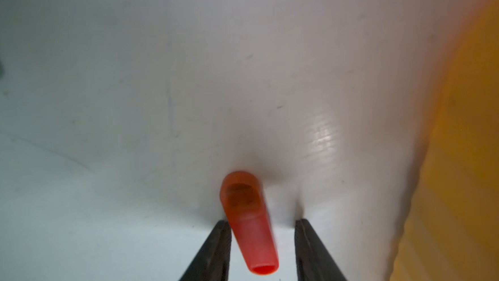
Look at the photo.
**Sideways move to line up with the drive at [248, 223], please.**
Left 0.008 meters

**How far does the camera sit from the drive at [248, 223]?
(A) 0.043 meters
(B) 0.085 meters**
(B) 0.085 meters

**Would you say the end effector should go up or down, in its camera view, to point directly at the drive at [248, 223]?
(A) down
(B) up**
(B) up

